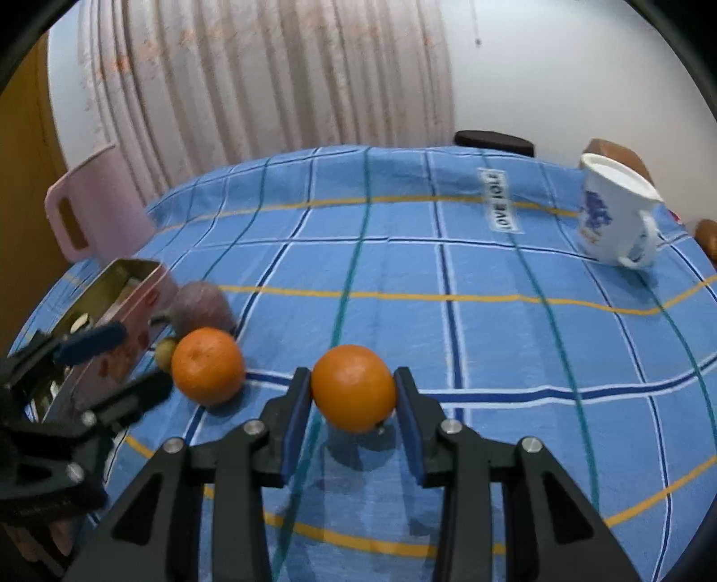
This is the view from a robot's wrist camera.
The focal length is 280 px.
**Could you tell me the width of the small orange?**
around 3.4cm

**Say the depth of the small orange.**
around 10.3cm

